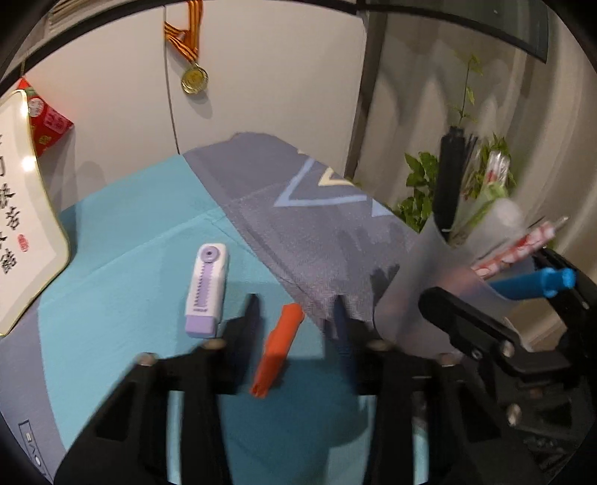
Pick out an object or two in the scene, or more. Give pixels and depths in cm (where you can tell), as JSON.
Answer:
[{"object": "lilac eraser case", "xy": [206, 290], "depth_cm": 14.8}, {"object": "white cabinet door", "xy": [269, 75], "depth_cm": 43.2}, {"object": "orange pen cap", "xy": [278, 350], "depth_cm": 12.8}, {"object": "framed calligraphy plaque", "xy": [22, 224]}, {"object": "table cloth", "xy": [123, 231], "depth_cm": 19.5}]

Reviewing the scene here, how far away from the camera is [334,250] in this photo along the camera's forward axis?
200 millimetres

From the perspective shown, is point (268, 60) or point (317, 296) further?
point (268, 60)

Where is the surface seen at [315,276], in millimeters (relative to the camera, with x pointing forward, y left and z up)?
(180, -12, -26)

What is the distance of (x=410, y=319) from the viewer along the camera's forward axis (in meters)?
0.11

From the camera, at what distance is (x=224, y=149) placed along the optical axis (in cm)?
33.3

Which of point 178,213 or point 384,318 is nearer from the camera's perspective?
point 384,318

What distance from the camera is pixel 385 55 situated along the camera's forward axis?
49.8 cm

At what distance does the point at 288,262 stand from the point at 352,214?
0.301 feet

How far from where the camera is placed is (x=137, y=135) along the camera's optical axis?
36.5cm

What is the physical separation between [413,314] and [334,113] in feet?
2.14

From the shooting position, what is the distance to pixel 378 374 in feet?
0.23

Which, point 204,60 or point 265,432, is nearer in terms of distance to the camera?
point 265,432

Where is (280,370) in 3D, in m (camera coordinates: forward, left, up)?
(0.128, 0.012, -0.079)

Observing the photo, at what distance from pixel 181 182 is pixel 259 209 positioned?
0.12 meters

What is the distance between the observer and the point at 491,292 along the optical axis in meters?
0.07

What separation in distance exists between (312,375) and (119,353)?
0.465ft

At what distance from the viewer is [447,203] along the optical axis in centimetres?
8.7
